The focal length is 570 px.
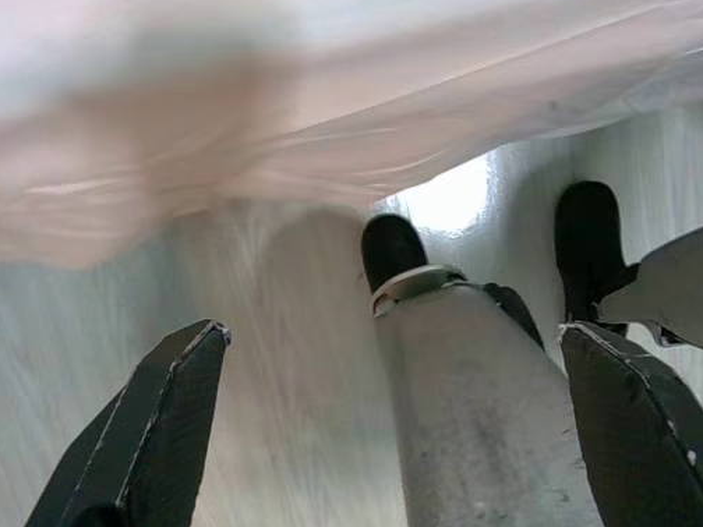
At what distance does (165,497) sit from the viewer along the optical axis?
77 mm

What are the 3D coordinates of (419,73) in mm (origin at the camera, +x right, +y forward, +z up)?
(23, 199, 66)

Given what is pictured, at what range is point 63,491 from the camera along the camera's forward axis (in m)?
0.067

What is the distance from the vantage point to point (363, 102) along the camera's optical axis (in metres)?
0.212

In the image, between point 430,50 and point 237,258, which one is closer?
point 430,50

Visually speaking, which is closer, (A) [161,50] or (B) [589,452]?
(B) [589,452]

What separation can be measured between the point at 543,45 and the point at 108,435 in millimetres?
181

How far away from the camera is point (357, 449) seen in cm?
68.8

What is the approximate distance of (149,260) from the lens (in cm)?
65.0

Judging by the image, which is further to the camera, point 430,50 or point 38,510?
point 430,50

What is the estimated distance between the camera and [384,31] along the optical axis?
182 millimetres

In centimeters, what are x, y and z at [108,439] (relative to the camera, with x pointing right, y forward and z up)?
(-3.1, 7.3, -2.3)

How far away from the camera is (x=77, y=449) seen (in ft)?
0.238

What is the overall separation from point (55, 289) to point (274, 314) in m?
0.256

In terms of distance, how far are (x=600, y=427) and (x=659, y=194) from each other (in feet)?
2.000

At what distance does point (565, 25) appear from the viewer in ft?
0.612

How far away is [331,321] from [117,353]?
0.840 ft

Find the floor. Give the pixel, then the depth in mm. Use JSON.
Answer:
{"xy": [283, 509], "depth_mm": 698}
